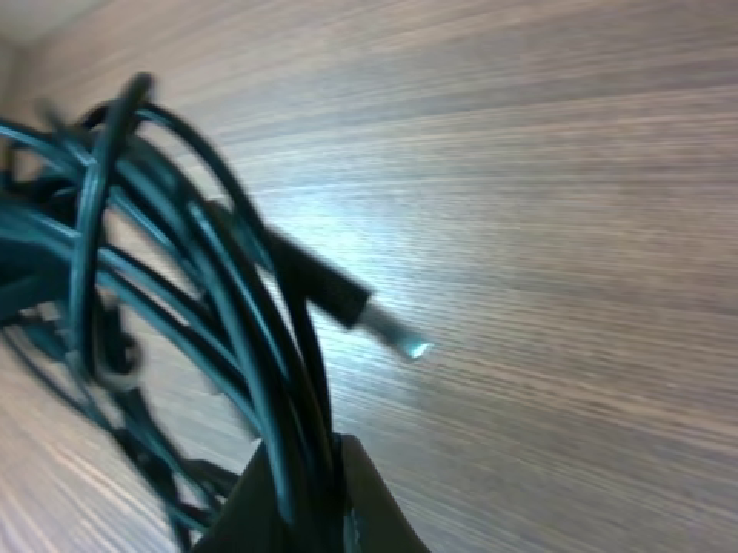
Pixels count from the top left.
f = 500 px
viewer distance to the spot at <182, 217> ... 8.3 centimeters
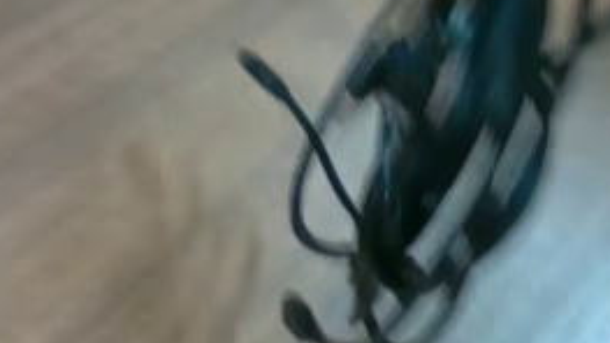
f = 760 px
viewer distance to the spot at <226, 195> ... 30.9 centimeters
